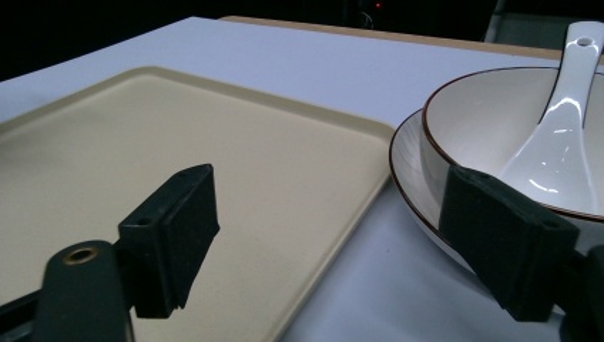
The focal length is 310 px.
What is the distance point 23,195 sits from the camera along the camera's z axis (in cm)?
24.6

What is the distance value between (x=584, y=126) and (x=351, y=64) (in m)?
0.261

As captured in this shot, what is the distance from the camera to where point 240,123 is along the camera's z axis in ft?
0.979

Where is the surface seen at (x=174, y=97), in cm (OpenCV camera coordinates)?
(-14.6, -8.4, 35.6)

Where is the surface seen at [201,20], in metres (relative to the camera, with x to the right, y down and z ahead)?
(-0.199, -0.298, 0.613)

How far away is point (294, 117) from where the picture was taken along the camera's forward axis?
296 mm

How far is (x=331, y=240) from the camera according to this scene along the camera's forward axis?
185mm

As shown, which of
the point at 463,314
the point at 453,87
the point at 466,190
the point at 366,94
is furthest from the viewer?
the point at 366,94

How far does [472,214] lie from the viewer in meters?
0.084

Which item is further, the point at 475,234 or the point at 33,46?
the point at 33,46

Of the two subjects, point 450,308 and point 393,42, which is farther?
point 393,42

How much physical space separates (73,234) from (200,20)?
0.531 m

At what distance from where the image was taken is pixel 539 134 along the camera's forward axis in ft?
0.569

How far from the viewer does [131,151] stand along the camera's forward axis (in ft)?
0.920

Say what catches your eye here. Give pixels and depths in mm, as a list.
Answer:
- dark-rimmed plate (402, 160): 195 mm
- white bowl (490, 120): 183 mm
- white ceramic spoon (560, 120): 169 mm
- beige tray (144, 143): 289 mm

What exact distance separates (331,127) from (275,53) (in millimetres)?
215

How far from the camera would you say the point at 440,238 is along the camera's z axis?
13.4 cm

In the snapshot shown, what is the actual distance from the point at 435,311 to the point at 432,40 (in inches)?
17.22
